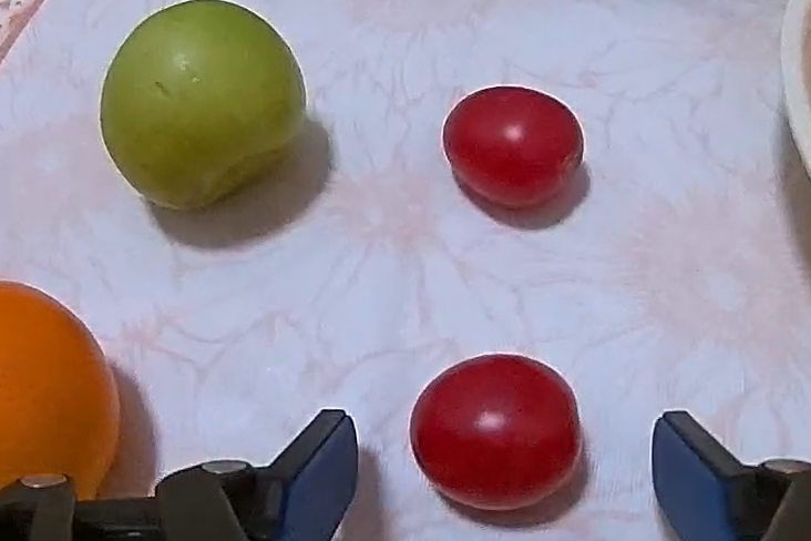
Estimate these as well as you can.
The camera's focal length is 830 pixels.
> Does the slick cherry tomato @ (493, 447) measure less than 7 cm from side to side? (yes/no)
yes
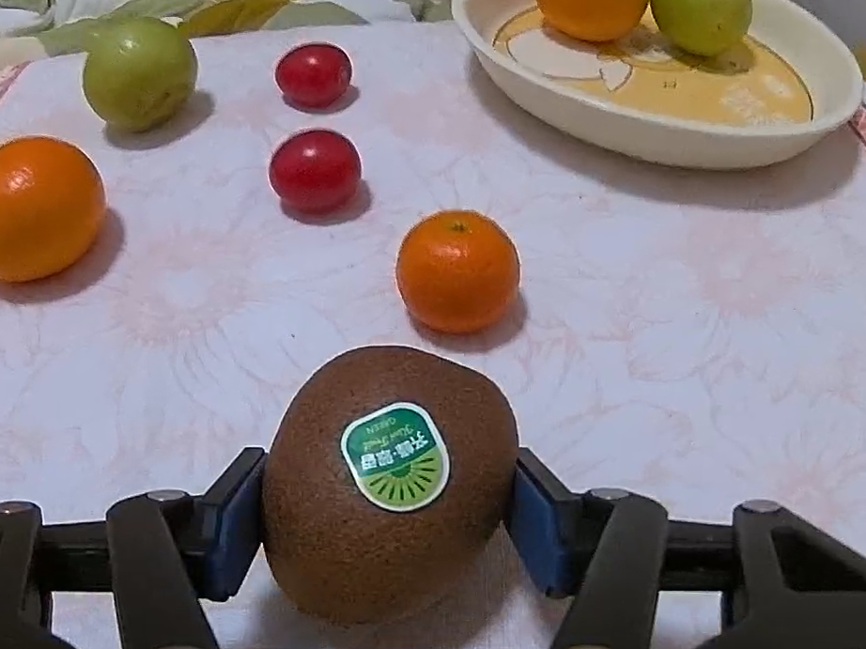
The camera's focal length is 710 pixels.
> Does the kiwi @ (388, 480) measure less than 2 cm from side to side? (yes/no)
no
